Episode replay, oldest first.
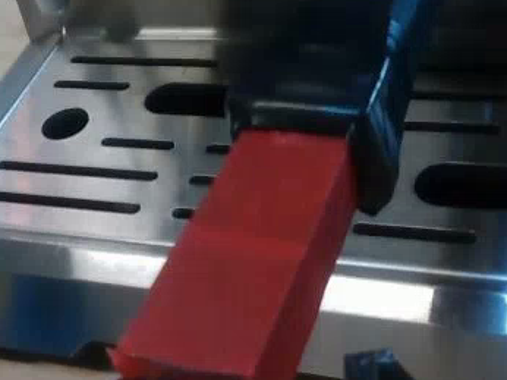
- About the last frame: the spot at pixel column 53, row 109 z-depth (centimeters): 34.9
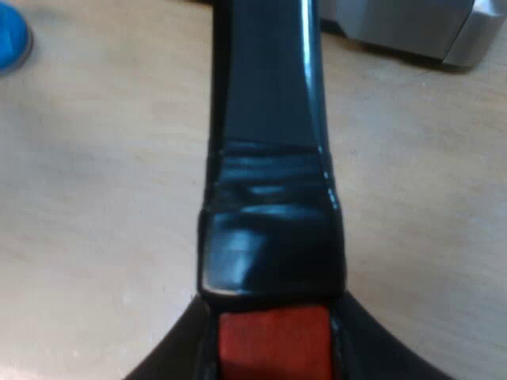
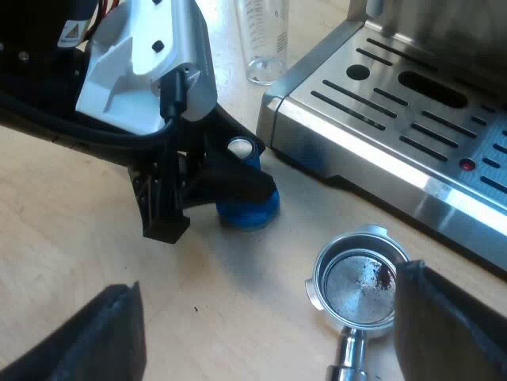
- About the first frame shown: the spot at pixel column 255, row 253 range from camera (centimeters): 12.9
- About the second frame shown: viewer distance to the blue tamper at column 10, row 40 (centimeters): 28.3
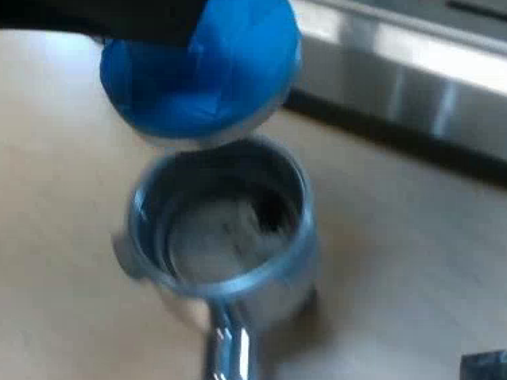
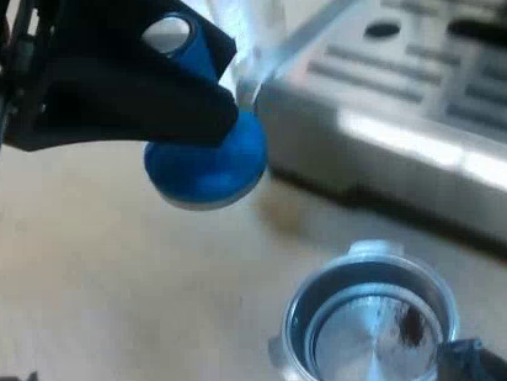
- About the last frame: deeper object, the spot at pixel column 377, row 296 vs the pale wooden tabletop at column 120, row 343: pale wooden tabletop at column 120, row 343
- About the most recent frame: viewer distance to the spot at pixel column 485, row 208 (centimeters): 31.5
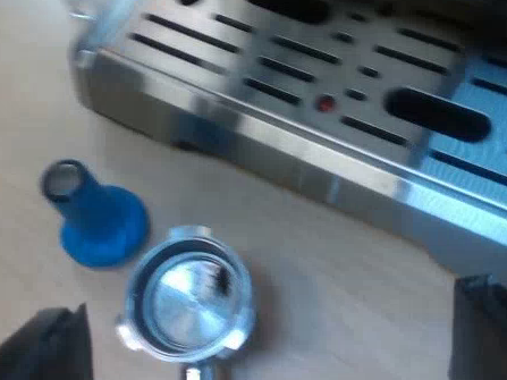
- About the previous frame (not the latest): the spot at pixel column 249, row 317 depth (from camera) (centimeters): 34.7
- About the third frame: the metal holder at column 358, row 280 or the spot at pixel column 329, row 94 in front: metal holder at column 358, row 280
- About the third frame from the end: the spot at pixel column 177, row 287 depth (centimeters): 24.4
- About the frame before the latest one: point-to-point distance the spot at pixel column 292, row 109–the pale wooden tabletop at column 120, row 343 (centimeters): 14.0
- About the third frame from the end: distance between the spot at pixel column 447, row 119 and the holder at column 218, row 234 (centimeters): 9.4
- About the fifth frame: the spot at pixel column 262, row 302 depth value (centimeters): 35.2
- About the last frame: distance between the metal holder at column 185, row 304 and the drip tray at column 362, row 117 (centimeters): 13.1
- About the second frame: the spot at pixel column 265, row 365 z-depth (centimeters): 8.6
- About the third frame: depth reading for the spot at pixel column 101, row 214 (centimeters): 39.5
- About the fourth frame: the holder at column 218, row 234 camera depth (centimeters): 27.2
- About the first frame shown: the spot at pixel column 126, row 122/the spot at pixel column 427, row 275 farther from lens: spot at pixel column 126, row 122
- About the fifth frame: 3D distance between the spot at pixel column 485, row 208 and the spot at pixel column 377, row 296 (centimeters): 7.0
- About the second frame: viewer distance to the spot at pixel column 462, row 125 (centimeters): 29.3
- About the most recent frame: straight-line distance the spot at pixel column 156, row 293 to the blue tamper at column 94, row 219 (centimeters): 6.4
